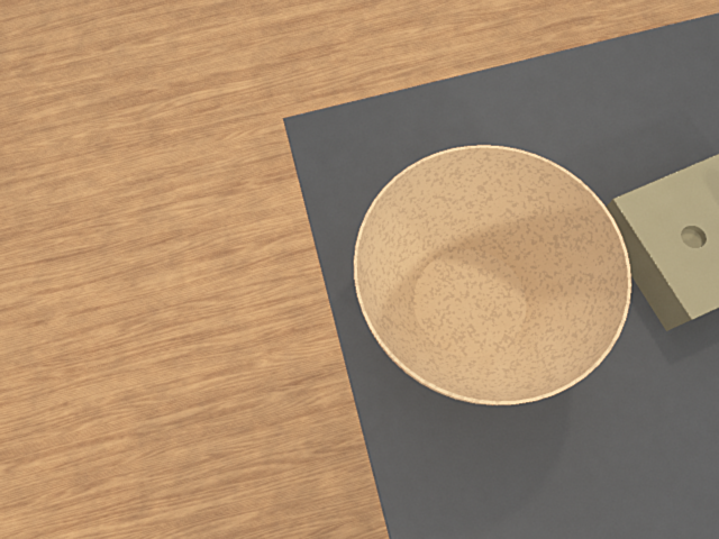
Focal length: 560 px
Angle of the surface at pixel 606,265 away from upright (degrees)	13 degrees
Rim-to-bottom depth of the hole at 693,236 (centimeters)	0.8 cm
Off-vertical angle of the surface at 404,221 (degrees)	27 degrees
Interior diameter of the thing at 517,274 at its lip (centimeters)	20.7 cm
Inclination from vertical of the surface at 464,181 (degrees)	20 degrees
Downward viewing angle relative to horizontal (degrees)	71 degrees
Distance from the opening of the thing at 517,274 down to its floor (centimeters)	10.5 cm
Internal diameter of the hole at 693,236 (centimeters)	2.2 cm
